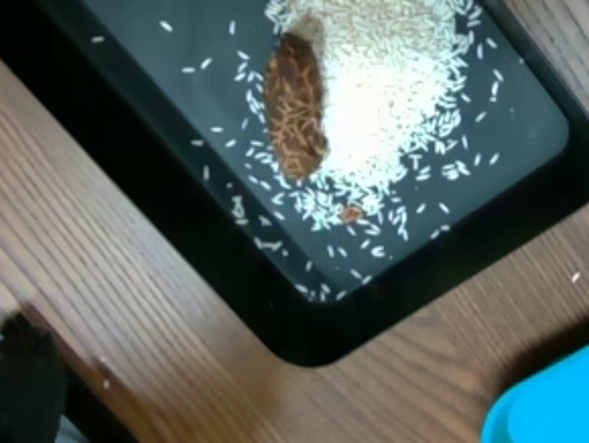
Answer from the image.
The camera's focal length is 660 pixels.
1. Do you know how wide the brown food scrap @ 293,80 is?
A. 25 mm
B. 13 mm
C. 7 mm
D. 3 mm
A
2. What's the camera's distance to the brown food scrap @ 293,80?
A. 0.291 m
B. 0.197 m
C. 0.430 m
A
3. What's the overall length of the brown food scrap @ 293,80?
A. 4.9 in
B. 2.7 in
B
